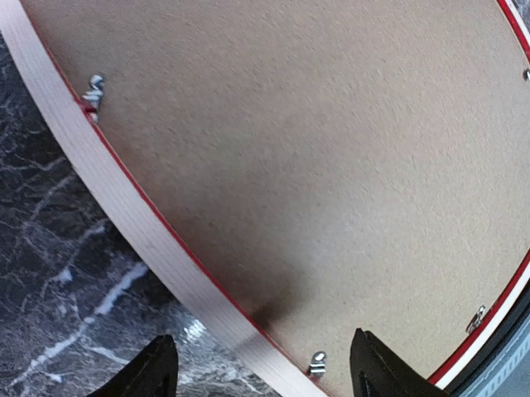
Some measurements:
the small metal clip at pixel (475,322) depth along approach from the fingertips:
3.8 centimeters
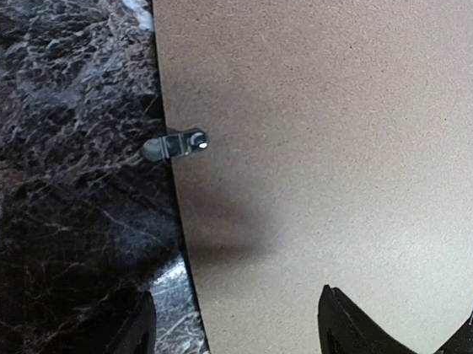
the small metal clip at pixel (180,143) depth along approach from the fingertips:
3.0 centimeters
